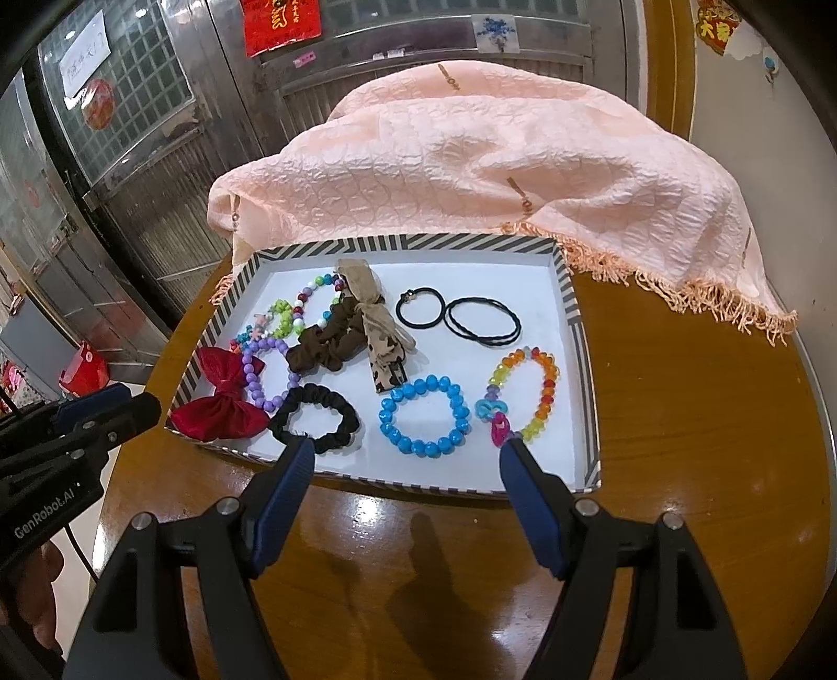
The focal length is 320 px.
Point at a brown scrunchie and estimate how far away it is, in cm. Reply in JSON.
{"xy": [329, 346], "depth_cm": 25.6}
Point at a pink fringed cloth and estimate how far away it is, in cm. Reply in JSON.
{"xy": [454, 147], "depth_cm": 30.4}
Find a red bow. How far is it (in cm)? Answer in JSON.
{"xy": [219, 416], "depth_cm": 22.1}
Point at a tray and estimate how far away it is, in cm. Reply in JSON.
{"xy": [524, 272], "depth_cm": 29.2}
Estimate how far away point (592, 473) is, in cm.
15.6
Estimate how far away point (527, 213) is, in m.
0.33
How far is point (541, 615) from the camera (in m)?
0.14
